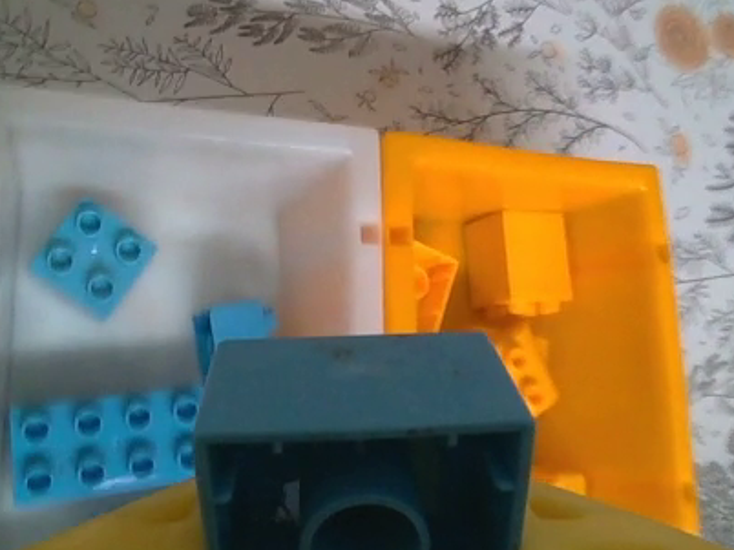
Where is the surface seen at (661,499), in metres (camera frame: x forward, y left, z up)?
(0.266, -0.108, -0.082)

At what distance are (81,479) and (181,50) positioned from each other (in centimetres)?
17.0

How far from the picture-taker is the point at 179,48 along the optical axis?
11.33 inches

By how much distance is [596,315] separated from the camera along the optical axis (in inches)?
11.76

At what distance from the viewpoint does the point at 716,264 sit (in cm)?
39.2

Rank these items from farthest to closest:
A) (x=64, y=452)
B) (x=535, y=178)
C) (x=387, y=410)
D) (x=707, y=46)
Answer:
(x=707, y=46) → (x=535, y=178) → (x=64, y=452) → (x=387, y=410)

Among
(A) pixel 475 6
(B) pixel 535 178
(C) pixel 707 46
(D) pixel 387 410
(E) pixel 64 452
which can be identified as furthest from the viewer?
(C) pixel 707 46

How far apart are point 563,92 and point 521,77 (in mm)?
26

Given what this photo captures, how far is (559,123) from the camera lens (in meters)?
0.36

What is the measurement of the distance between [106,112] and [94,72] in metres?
0.09

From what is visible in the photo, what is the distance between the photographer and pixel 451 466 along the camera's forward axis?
7.8 cm

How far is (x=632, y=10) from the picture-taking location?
39.4 centimetres

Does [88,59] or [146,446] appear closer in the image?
[146,446]

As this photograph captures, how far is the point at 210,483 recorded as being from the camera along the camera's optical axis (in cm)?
6.8

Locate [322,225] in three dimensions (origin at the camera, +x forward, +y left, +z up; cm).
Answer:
(24.3, 1.5, 1.7)

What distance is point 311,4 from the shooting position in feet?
1.03

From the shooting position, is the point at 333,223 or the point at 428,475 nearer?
the point at 428,475

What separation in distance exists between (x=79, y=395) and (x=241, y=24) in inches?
6.51

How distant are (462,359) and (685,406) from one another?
21.8 centimetres

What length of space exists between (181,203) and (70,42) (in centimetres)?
7.8

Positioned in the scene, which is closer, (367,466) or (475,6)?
(367,466)

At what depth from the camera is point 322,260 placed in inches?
9.57

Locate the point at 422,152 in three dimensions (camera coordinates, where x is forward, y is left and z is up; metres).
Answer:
(0.235, -0.018, 0.040)
